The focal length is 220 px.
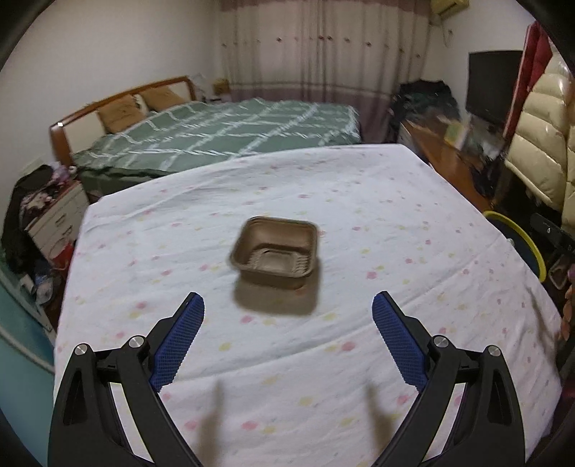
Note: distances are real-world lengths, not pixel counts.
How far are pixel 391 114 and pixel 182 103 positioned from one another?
234.5 centimetres

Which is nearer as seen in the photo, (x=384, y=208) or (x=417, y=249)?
(x=417, y=249)

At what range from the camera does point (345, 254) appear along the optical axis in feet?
0.71

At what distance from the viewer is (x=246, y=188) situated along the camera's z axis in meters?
0.30

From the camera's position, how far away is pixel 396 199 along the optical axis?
0.960 ft

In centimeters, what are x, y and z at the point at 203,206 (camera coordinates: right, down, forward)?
(-10.7, -4.0, 27.6)

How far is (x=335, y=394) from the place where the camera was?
11.9 cm

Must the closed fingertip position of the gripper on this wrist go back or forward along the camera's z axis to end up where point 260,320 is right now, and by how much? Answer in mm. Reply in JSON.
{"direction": "forward", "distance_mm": 32}

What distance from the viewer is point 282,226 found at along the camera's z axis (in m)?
0.21

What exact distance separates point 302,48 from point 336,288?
122.74 inches

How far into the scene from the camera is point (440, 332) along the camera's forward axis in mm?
144

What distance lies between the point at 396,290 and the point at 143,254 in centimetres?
26.7

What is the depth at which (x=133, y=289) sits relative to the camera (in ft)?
0.58

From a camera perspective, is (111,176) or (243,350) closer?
(243,350)

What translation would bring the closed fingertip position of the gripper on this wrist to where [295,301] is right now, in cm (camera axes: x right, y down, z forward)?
(0.9, 1.8, 4.6)

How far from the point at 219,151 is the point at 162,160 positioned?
11.78 inches

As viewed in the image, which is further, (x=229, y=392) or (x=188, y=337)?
(x=229, y=392)

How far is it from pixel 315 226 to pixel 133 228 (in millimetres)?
232

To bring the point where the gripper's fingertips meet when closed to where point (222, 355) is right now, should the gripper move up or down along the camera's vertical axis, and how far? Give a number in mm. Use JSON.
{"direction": "down", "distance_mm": 52}

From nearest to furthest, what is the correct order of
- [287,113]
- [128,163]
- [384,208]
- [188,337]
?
[188,337], [384,208], [128,163], [287,113]

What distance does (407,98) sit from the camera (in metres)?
1.62

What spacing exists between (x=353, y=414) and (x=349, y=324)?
7.3 centimetres

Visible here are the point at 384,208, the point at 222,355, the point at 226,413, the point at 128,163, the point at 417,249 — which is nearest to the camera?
the point at 226,413

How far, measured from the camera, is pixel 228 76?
252.9 cm

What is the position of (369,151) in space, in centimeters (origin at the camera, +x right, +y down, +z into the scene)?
(16.2, -16.2, 37.7)

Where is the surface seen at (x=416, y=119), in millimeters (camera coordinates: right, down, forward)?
(1216, -1089, 1569)

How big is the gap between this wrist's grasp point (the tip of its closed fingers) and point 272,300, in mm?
51
